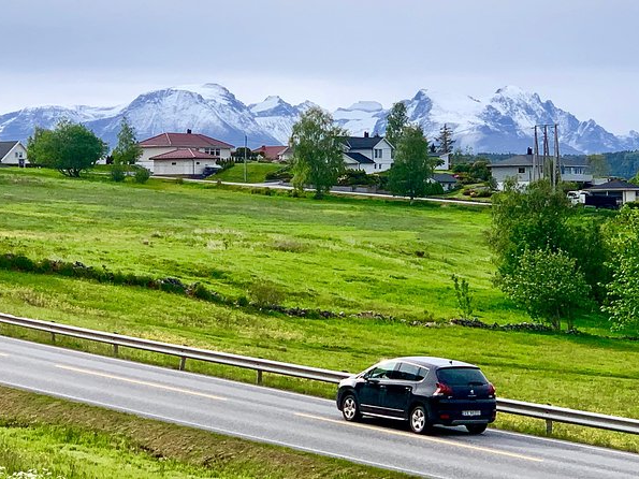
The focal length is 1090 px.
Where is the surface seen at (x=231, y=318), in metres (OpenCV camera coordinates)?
(-4.19, 3.76, 51.93)

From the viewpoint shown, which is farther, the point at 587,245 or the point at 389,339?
the point at 587,245

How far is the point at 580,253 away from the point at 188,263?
26920 millimetres

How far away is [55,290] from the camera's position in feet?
174

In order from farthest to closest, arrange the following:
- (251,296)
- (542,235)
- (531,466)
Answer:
(542,235) > (251,296) > (531,466)

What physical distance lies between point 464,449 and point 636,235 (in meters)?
47.0

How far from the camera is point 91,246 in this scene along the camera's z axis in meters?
69.7

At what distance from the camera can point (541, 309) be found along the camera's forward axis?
6336cm

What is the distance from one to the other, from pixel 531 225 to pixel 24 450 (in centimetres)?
5649

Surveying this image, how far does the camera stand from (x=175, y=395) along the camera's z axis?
2842 cm

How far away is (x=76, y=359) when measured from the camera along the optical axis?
116ft

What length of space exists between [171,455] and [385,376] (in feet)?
18.8

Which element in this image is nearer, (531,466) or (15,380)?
(531,466)

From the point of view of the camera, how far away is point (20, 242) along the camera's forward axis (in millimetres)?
68294

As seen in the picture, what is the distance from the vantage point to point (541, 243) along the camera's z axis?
73515mm

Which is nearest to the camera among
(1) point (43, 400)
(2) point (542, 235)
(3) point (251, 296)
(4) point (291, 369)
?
(1) point (43, 400)

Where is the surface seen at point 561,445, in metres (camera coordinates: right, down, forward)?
(5.37, 4.57, 24.29)

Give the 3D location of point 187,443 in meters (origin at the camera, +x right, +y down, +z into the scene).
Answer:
(-2.74, 4.22, 22.65)

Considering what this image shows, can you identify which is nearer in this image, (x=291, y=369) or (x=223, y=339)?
(x=291, y=369)

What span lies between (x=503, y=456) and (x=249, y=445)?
5.14 metres

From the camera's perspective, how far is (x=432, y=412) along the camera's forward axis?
24065 millimetres

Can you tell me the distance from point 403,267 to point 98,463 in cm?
5831

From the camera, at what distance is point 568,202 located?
7964 centimetres
